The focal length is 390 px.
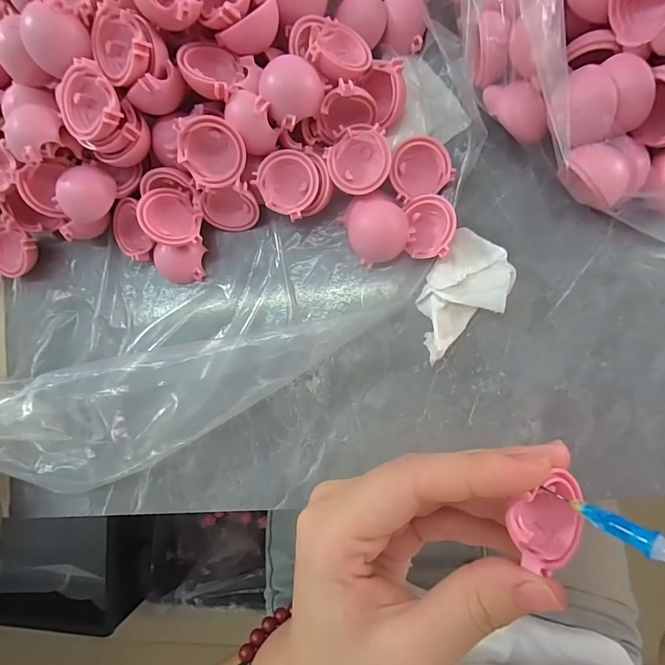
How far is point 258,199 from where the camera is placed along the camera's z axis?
0.644 ft

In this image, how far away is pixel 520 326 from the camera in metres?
0.192

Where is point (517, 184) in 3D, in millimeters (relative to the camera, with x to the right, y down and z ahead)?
(92, -74, 196)

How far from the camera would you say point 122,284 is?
22.0 centimetres

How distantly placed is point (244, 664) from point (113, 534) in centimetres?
73.0

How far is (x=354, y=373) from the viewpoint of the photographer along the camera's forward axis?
203 mm

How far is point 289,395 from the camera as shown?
20.7 cm

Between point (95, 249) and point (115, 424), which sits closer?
point (115, 424)

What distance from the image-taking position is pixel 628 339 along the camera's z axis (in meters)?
0.186

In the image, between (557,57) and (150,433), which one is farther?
(150,433)

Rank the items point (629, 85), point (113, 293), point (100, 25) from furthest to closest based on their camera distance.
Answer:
point (113, 293) → point (100, 25) → point (629, 85)

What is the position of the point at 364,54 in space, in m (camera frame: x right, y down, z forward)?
(0.015, -0.131, 0.185)

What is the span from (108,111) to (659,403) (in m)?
0.278

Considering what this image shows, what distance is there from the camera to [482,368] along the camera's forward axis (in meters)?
0.194

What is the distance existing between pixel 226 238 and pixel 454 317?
0.128m

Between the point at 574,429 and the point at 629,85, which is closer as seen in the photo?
the point at 629,85

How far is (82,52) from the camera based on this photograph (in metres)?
0.174

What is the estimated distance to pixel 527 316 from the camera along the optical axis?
0.629ft

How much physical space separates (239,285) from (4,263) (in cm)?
13.7

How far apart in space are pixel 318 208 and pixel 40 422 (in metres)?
0.169

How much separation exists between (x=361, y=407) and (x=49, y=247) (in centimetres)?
20.5

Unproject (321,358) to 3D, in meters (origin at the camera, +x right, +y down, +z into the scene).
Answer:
(-0.006, 0.014, 0.206)

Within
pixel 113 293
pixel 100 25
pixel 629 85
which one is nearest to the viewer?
pixel 629 85
